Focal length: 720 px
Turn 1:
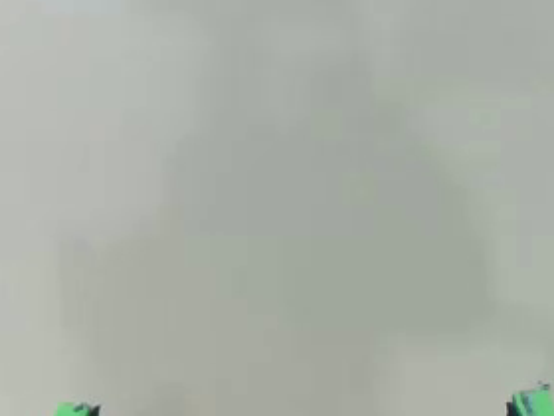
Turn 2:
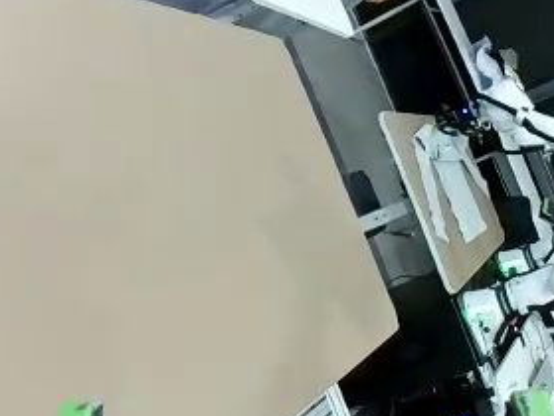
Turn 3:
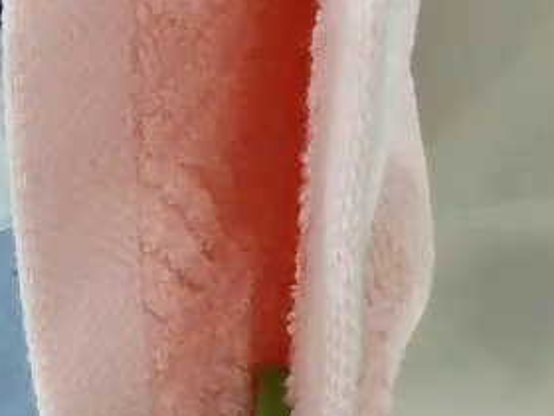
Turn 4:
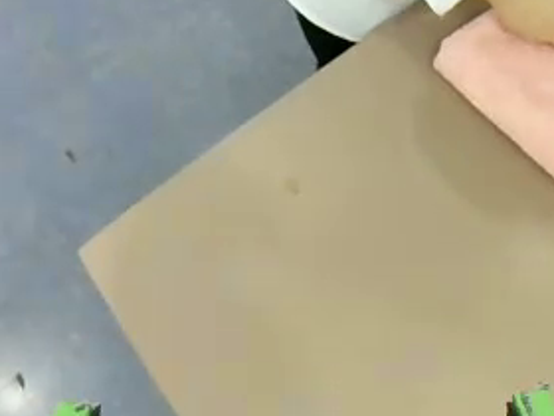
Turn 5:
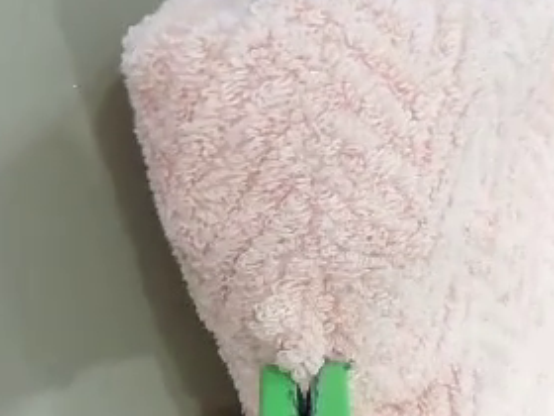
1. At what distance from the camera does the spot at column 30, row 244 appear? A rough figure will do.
147mm.
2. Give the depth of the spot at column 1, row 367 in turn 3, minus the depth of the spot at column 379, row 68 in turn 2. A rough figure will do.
-2932mm.
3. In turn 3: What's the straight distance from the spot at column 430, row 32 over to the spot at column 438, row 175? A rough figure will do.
102mm.
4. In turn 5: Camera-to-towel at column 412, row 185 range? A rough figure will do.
152mm.
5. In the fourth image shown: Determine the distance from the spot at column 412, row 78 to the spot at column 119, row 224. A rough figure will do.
395mm.
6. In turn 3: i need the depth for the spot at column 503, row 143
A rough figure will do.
489mm.
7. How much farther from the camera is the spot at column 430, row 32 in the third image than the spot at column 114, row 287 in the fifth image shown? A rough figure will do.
317mm.
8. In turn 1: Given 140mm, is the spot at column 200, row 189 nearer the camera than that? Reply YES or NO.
NO.
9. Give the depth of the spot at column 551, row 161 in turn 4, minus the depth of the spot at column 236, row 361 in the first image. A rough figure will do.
481mm.
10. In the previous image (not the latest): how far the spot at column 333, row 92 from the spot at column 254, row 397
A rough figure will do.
370mm.
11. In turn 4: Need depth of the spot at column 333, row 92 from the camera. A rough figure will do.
859mm.
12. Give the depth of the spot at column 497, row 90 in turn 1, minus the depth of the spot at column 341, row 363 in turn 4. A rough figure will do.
-505mm.
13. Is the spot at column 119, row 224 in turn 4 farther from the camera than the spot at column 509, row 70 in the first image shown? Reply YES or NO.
YES.
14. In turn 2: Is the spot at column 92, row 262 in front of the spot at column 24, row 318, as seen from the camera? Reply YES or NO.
NO.
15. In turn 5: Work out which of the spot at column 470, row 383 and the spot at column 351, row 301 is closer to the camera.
The spot at column 351, row 301.
